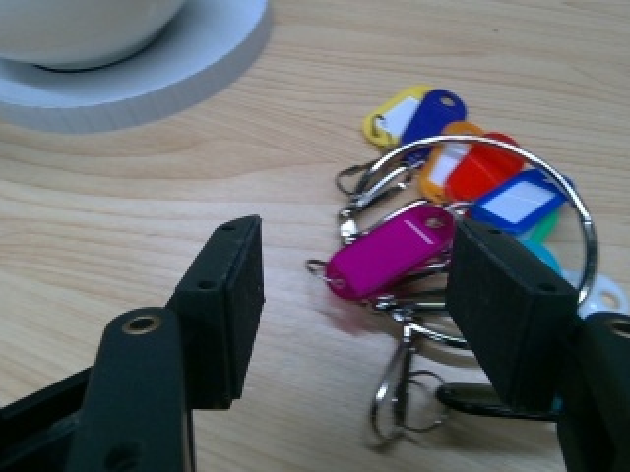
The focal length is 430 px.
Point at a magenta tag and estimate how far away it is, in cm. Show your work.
Location: (388, 254)
Endpoints: (331, 289), (449, 214)
Apparent span = √((449 - 331)² + (289 - 214)²) = 140 px
Actual span ≈ 4.8 cm
Depth = focal length · actual span / apparent span = 430 · 4.8 / 140 = 14.7 cm
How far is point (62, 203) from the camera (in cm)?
17.6
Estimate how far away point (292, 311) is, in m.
0.147
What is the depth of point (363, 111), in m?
0.201
